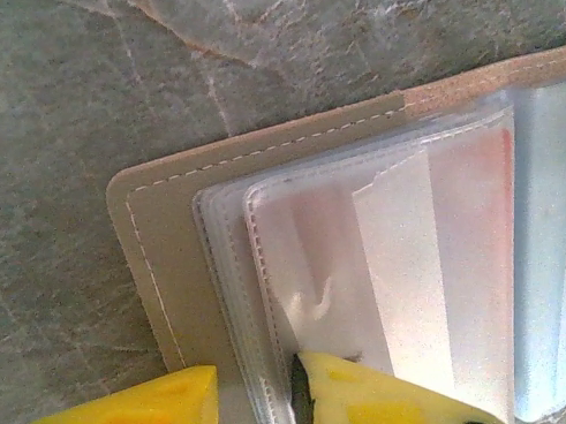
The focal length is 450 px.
[request] From the camera's point of view, which is nearer: the spot at [228, 69] or the red credit card @ [481, 206]? Return JSON.
[reply] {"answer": "spot at [228, 69]"}
[request] Find the distance between the card holder @ [158, 241] and the camera. Use millimeters. Roughly is fine. Return JSON.
[reply] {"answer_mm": 85}
[request] Depth of the white slip @ [400, 263] from the viewer? Use millimeters. Roughly is fine. Return JSON.
[reply] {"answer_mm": 99}
[request] From the camera, how far is the spot at [541, 312]? Use millimeters. Roughly is fine. Return JSON.
[reply] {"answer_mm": 125}
[request] Depth reading at the table @ [61, 101]? Use millimeters. Roughly is fine. Return JSON.
[reply] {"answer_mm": 71}
[request] Range to the spot at [127, 119]? Use millimeters. Roughly is fine. Return JSON.
[reply] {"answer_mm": 76}
[request] Now find how far the red credit card @ [481, 206] is from the table @ [61, 101]. Use millimeters. Roughly is fine. Return JSON.
[reply] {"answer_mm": 88}
[request] At what distance from the camera does the spot at [0, 218] appear? Use millimeters. Roughly is fine. Return JSON.
[reply] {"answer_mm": 73}
